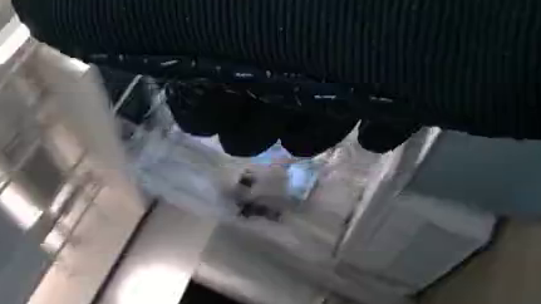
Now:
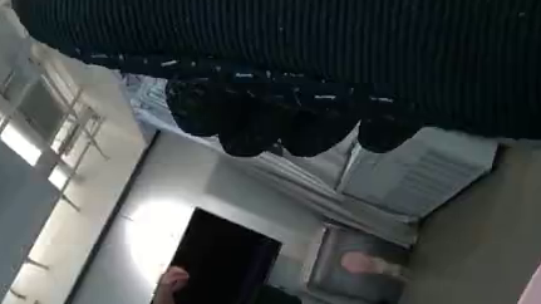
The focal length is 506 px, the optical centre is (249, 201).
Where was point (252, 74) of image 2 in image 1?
on the gripper
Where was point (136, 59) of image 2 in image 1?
on the gripper
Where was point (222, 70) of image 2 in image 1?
on the gripper
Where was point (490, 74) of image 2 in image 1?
on the gripper
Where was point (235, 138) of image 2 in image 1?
on the gripper
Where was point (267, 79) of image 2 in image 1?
on the gripper
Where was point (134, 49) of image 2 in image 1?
on the gripper
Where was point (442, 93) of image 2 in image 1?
on the gripper
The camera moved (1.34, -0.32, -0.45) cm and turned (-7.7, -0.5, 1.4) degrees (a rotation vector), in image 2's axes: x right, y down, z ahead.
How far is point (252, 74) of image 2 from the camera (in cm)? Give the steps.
Match in image 1: it moves with the camera, so can't triangulate
Depth ≈ 7.4 cm
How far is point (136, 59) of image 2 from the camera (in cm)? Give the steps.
Match in image 1: it moves with the camera, so can't triangulate
Depth ≈ 8.0 cm
